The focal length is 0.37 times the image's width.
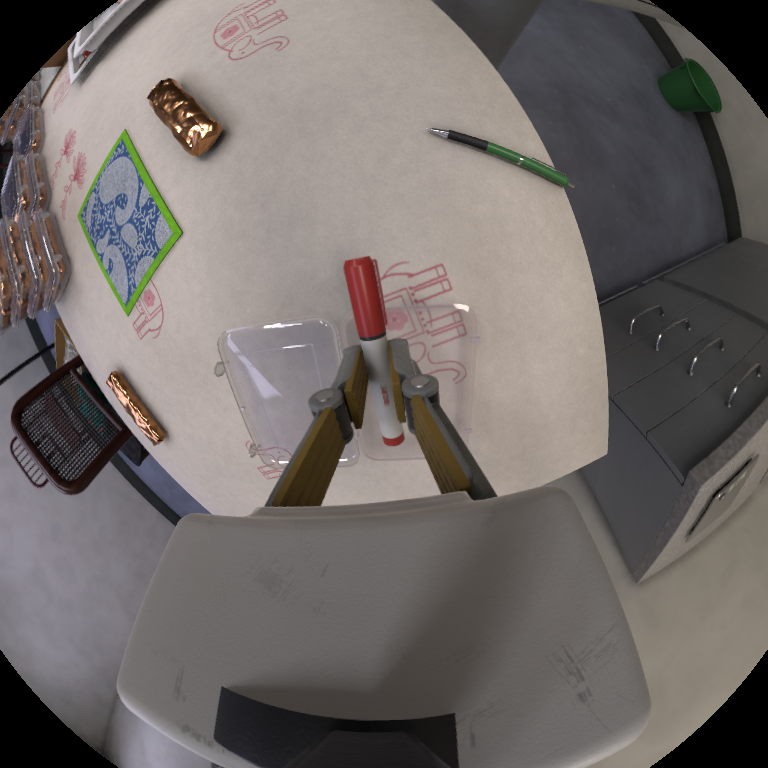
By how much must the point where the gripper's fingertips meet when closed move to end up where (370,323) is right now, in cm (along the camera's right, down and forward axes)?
(-0.4, -2.7, -1.1)

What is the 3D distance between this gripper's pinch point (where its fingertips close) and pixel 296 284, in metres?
0.134

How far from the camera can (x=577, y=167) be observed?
2.116 feet

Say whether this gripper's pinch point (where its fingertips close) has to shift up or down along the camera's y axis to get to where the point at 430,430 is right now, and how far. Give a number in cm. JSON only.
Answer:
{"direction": "down", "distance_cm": 2.5}

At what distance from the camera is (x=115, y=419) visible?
66.5 cm

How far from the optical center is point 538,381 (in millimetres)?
275

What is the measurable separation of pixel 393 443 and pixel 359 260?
131 millimetres

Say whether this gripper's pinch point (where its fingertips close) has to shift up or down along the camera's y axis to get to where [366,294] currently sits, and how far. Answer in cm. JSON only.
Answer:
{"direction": "up", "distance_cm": 4.2}

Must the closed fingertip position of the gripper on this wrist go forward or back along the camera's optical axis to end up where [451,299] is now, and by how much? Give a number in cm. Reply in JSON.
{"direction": "forward", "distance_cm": 6.9}

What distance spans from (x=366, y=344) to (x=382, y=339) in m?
0.010

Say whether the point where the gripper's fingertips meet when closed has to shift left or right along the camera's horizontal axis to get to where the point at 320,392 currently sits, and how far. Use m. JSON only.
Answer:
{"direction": "left", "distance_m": 0.026}

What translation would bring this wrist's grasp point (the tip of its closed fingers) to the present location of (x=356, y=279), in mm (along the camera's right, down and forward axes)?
(-11, -50, -24)

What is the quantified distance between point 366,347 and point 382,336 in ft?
0.039

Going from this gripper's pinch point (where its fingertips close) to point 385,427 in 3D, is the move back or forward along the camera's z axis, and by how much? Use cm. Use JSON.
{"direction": "forward", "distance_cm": 2.9}

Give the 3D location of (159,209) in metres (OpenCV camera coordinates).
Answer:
(-0.244, -0.190, 0.194)

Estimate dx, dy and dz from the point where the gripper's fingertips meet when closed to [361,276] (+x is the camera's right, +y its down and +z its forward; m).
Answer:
(-0.009, -0.051, -0.025)

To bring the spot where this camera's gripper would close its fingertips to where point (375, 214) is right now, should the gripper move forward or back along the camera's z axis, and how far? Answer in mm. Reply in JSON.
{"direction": "forward", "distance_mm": 36}

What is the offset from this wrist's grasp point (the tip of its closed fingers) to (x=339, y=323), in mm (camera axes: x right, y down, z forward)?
(-38, -49, 87)

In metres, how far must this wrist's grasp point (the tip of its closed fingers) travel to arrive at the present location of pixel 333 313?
0.109

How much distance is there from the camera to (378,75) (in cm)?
13.7
